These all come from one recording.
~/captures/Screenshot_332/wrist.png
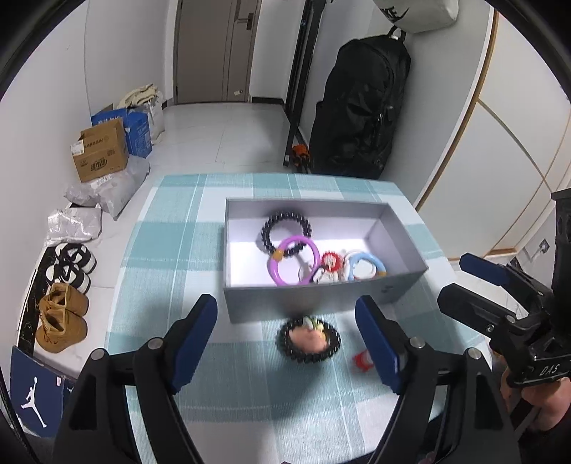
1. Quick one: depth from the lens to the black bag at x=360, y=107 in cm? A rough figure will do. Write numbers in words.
Forty centimetres.
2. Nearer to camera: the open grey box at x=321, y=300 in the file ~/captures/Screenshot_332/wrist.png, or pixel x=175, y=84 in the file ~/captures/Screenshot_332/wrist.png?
The open grey box at x=321, y=300 in the file ~/captures/Screenshot_332/wrist.png.
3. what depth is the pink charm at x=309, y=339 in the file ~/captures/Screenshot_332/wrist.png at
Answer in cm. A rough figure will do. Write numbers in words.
Sixteen centimetres.
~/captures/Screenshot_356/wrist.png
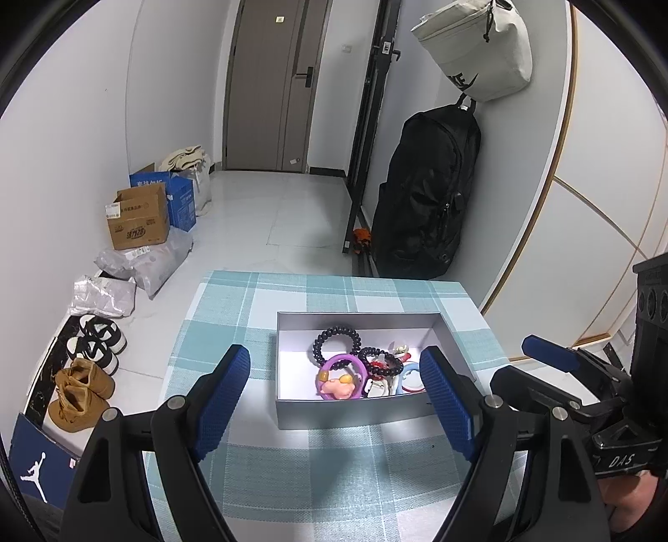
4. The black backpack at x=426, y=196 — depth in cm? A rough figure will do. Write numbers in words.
Forty-eight centimetres.
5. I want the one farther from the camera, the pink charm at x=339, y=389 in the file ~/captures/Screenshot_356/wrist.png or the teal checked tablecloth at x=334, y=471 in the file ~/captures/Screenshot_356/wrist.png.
The pink charm.
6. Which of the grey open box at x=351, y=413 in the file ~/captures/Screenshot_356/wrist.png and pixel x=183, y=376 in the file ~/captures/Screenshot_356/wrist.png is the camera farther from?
Pixel x=183, y=376 in the file ~/captures/Screenshot_356/wrist.png.
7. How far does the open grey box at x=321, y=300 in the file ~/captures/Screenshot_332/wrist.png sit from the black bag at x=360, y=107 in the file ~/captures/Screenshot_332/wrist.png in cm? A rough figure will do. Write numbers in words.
Forty-four centimetres.
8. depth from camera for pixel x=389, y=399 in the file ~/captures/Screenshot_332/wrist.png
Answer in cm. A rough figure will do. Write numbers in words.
Fifteen centimetres.
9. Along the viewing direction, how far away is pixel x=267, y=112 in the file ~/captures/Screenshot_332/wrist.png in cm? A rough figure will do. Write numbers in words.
One hundred eighty-five centimetres.
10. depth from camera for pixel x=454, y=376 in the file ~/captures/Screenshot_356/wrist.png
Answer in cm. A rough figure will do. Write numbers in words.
Eight centimetres.
